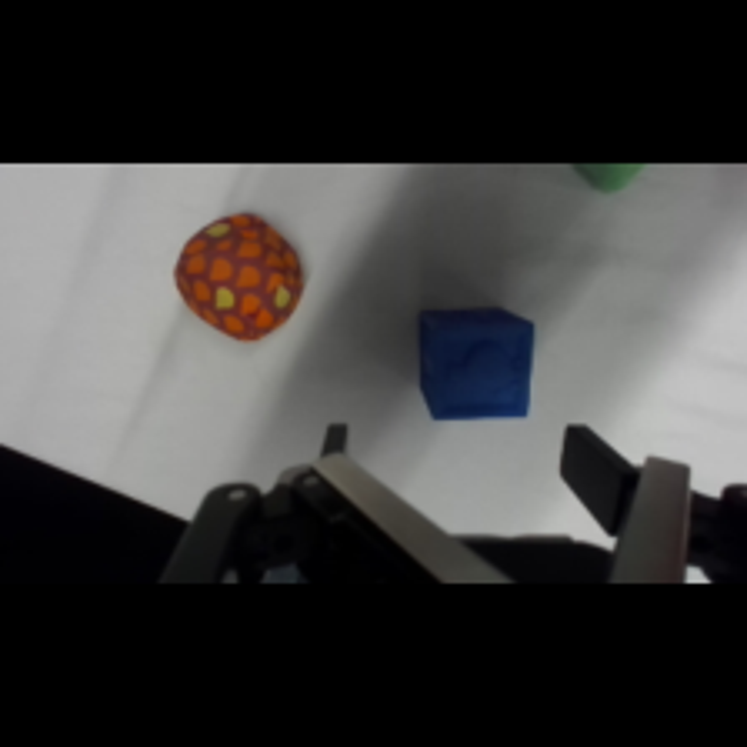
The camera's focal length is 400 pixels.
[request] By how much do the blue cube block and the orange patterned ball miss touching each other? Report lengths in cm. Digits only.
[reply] 7.2
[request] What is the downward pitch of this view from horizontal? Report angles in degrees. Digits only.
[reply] 73
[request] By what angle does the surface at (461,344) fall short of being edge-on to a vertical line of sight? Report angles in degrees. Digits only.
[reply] 86
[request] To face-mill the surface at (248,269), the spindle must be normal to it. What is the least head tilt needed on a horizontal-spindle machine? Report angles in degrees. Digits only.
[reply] 72
